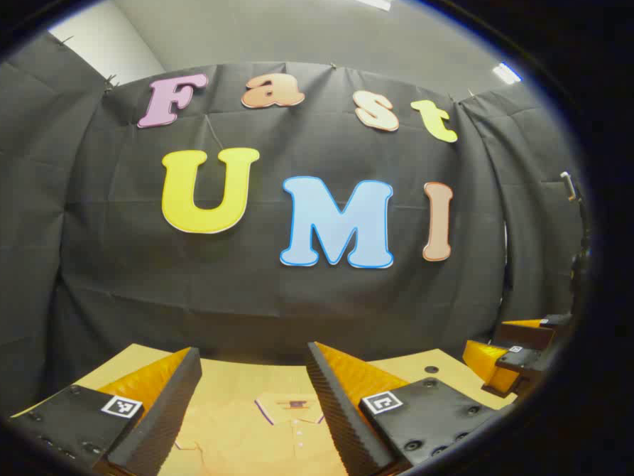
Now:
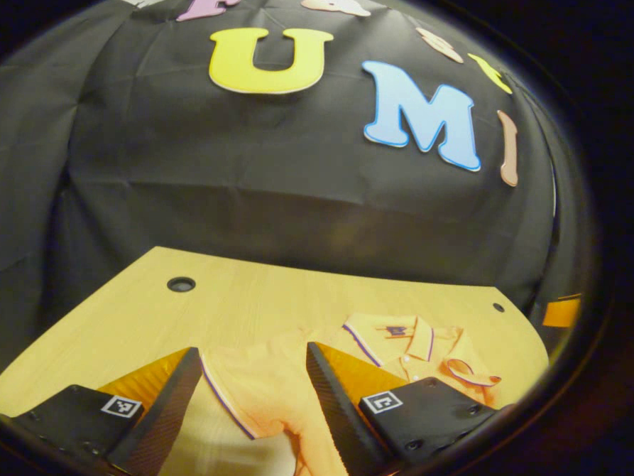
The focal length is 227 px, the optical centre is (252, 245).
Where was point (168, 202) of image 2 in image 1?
[142, 313]
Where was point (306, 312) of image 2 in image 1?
[229, 394]
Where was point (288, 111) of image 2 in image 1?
[223, 244]
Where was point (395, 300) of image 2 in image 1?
[307, 384]
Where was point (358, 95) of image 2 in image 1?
[277, 221]
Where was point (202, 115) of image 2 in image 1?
[160, 249]
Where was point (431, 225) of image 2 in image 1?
[347, 320]
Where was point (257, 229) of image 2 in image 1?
[205, 335]
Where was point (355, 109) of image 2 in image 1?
[274, 235]
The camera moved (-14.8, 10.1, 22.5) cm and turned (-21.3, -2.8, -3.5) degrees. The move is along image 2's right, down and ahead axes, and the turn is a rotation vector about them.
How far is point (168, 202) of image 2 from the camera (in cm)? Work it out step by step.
In image 1: (142, 313)
Lens distortion: too large to triangulate
Depth by eye ≈ 56.6 cm
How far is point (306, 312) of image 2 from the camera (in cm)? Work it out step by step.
In image 1: (229, 394)
Lens distortion: too large to triangulate
Depth by eye ≈ 37.0 cm
